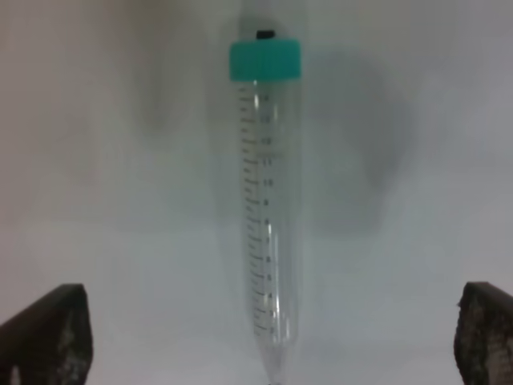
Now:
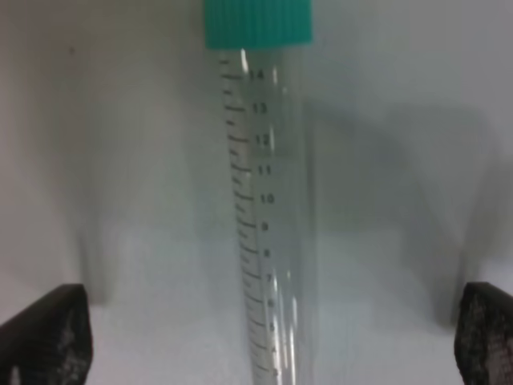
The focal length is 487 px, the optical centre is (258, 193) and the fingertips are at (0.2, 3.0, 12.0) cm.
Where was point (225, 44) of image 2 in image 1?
[243, 76]
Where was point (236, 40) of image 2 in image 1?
[251, 73]
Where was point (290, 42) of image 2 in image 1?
[287, 76]
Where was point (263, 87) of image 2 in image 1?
[268, 106]
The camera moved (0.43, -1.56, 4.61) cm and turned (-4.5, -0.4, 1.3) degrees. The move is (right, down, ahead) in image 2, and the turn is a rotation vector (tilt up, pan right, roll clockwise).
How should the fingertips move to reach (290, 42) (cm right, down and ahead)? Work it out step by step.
Same point in image 1: (287, 76)
Lens distortion: small
Without the rotation = (287, 76) rotated by (4.5, 0.4, -1.3) degrees = (288, 34)
Shift in y = 34 - 42 = -8 px, too small to triangulate
Depth by eye ≈ 10.4 cm
Right of the camera = (x - centre x) · depth / focal length = (290 - 258) · 10.4 / 487 = 0.7 cm
Down from the camera = (y - centre y) · depth / focal length = (42 - 193) · 10.4 / 487 = -3.2 cm
From the fingertips = (right, down, depth) - fingertips = (0.7, -3.2, 10.4) - (0.2, 3.0, 12.0) = (0.5, -6.2, -1.6) cm
Is that point where the fingertips would close? no
